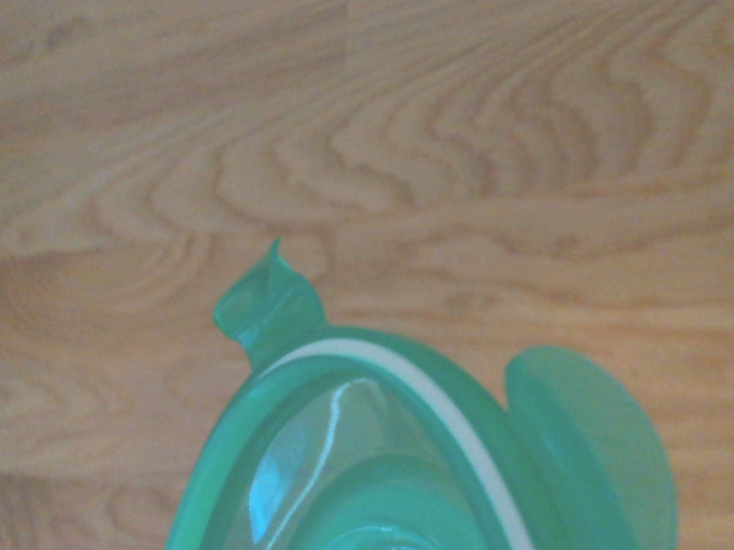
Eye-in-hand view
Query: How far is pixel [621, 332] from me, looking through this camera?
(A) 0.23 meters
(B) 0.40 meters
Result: (A)
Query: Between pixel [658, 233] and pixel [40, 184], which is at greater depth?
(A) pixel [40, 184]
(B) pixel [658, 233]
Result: (A)
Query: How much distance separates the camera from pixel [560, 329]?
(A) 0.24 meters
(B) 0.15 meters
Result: (A)
